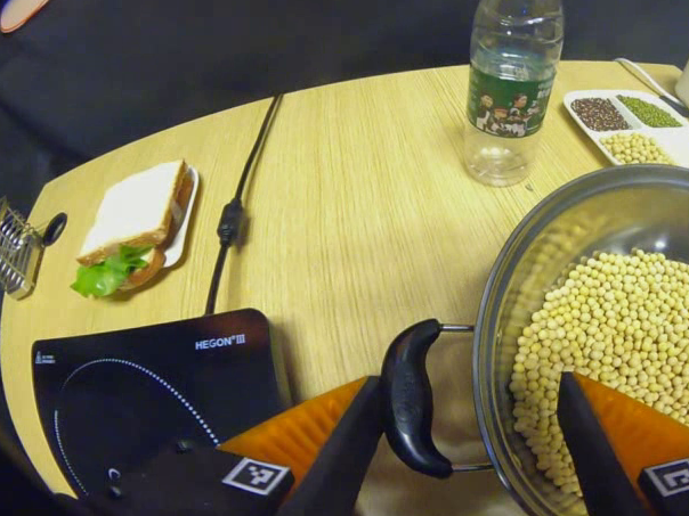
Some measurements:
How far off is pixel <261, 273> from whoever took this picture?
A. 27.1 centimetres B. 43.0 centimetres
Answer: A
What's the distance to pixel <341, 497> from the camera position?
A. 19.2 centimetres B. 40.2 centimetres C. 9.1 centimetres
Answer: C
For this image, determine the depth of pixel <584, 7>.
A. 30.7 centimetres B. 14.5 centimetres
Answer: A
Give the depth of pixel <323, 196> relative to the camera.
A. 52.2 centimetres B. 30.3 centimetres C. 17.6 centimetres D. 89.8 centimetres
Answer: B
